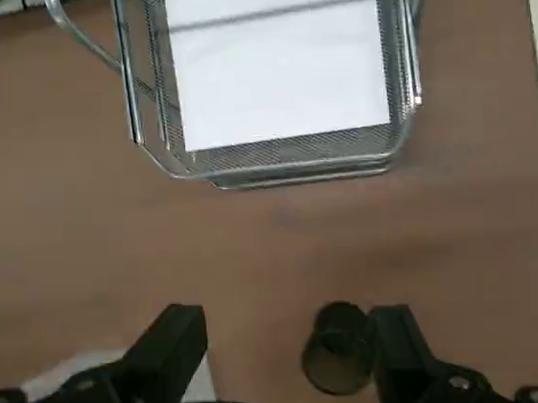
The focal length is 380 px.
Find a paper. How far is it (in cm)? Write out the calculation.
Pixel: (276, 50)
Edges: (173, 60), (379, 31)
Apparent size = √((379 - 173)² + (60 - 31)²) = 208 px
True size ≈ 21.0 cm
Depth = focal length · true size / apparent size = 380 · 21.0 / 208 = 38.4 cm
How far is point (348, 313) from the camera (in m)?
0.517
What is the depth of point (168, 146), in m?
0.424
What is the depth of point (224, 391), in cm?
59.4
